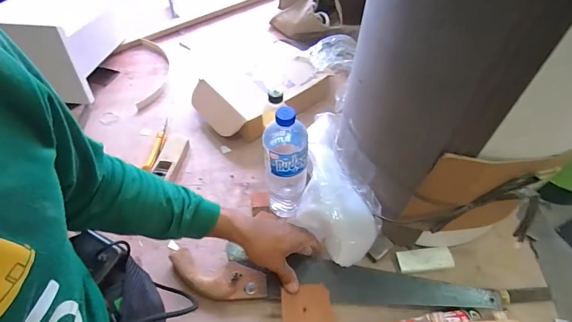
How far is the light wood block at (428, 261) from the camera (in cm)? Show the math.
Endpoints: (397, 263), (452, 256)
Real size ≈ 10.5 cm
Size in pixels = √((452 − 397)² + (263 − 256)²) = 55 px
Focal length ≈ 340 px
Depth = focal length × real size ÷ size in pixels = 340 × 10.5 ÷ 55 = 64.9 cm
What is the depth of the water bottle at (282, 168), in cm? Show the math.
Endpoints: (280, 105), (291, 217)
Real size ≈ 20.4 cm
Size in pixels = √((291 − 280)² + (217 − 105)²) = 113 px
Depth = focal length × real size ÷ size in pixels = 340 × 20.4 ÷ 113 = 61.4 cm
